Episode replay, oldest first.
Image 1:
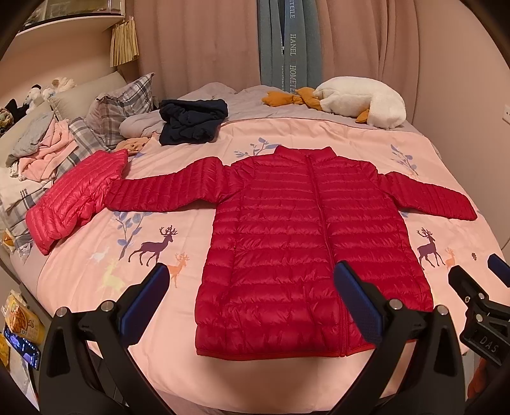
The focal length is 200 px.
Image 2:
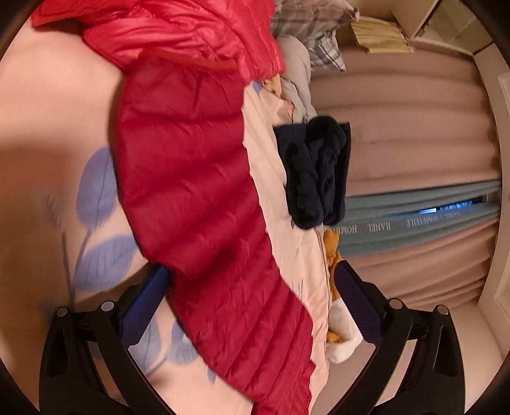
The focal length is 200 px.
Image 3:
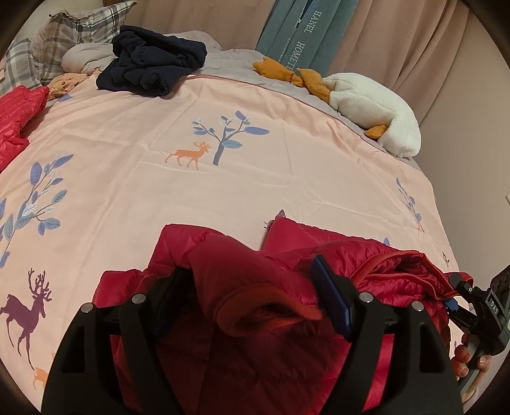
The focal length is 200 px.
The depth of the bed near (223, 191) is 10.7 inches.
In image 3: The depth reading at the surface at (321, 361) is 3.5 inches.
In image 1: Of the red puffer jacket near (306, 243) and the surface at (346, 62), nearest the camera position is the red puffer jacket near (306, 243).
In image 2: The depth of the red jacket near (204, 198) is 5.2 inches.
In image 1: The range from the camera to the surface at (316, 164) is 20.2 inches.
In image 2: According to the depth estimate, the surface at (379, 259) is 48.6 inches from the camera.
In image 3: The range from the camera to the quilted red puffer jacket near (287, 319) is 3.2 inches.
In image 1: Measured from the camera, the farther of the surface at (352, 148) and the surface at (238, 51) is the surface at (238, 51).
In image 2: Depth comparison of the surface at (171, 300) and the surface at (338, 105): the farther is the surface at (338, 105).
